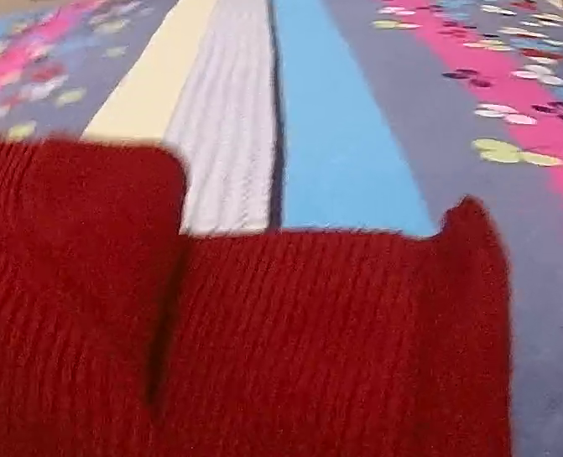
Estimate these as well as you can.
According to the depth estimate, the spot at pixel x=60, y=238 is 21 cm from the camera.
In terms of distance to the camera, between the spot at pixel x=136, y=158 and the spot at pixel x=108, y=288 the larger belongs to the spot at pixel x=136, y=158.
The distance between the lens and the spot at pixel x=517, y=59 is 84 cm.
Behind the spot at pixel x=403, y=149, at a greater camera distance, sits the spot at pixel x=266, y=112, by 10 cm.
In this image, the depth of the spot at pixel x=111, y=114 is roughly 68 cm.
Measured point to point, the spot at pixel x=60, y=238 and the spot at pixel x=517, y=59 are 79 cm apart.
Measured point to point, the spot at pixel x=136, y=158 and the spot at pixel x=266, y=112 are 38 cm apart.
